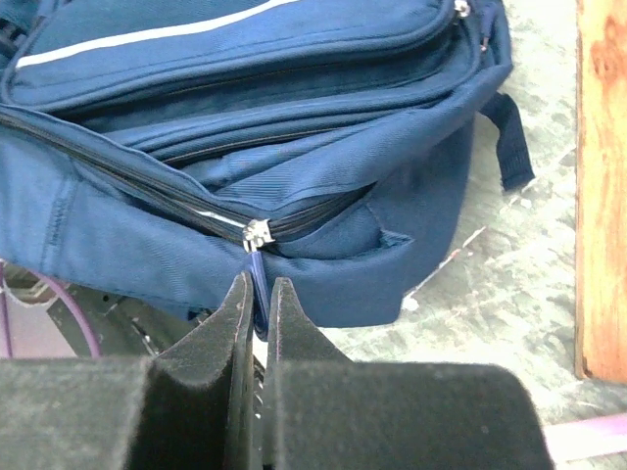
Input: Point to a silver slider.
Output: (257, 235)
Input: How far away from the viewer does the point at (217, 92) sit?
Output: roughly 7.5in
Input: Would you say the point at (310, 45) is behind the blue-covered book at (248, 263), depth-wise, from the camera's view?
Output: not in this picture
